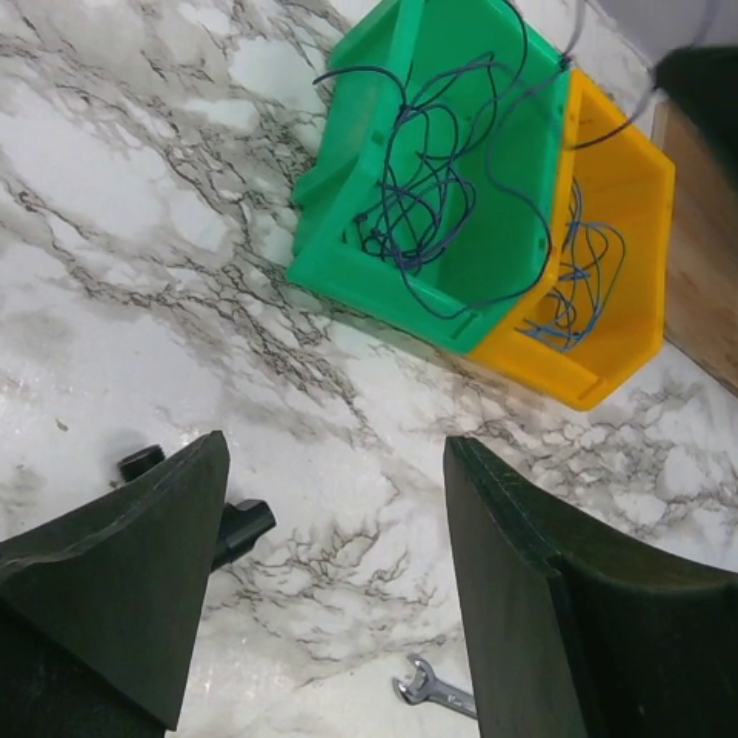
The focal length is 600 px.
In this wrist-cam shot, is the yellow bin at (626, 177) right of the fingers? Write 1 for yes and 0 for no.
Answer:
1
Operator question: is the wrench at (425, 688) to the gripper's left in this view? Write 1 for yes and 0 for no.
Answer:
0
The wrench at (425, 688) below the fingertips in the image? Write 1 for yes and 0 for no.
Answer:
1
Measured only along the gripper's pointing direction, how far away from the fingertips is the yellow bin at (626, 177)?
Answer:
about 30 centimetres
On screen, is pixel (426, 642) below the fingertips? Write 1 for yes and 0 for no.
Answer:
1
